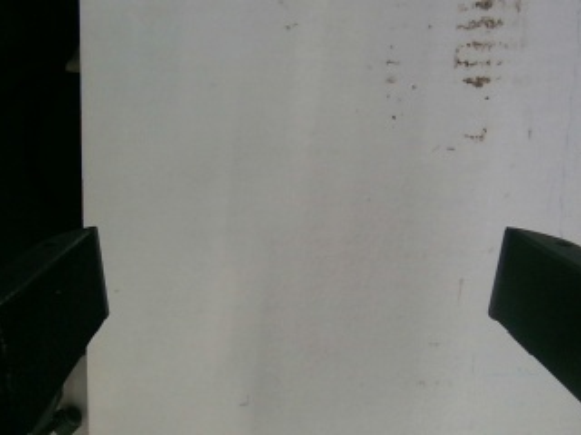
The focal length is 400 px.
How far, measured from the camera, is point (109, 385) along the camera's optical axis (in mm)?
238

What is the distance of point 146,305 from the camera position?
0.236m

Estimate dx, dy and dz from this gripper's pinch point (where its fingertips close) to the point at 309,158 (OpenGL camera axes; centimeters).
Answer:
(1.1, 4.2, -12.7)

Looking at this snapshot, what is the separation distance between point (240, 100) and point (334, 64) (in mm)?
60

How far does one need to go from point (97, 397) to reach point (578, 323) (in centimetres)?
25.4

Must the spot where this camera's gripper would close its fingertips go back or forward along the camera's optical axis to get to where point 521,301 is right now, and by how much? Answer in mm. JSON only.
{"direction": "back", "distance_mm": 22}

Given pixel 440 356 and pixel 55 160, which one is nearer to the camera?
pixel 440 356

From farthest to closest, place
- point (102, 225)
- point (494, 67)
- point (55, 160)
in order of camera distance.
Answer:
point (55, 160) → point (494, 67) → point (102, 225)

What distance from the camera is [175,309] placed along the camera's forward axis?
0.239 m

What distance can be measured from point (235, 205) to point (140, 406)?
5.56 inches

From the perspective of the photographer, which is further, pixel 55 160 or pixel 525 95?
pixel 55 160

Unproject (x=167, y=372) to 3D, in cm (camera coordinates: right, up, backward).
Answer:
(-7.7, -9.8, -24.2)

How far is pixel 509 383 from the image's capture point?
272mm

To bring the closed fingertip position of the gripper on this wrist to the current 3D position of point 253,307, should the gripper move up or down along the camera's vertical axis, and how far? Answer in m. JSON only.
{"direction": "down", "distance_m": 0.050}

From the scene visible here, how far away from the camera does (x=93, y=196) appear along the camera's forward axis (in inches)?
8.89

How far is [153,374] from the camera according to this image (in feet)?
0.791

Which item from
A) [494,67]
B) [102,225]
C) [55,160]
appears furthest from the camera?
[55,160]

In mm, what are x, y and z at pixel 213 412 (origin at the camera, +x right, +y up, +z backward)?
(-50, -125, -249)

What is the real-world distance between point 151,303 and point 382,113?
182mm

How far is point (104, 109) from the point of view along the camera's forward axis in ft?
0.728

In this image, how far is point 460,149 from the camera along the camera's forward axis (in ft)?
0.823

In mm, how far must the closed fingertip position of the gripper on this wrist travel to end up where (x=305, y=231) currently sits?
132

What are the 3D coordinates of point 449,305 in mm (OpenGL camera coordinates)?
(101, -57, -261)

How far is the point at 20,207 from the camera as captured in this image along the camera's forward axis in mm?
321

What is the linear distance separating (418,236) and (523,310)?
0.166 m

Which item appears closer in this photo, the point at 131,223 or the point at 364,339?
the point at 131,223

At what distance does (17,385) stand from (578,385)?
100 mm
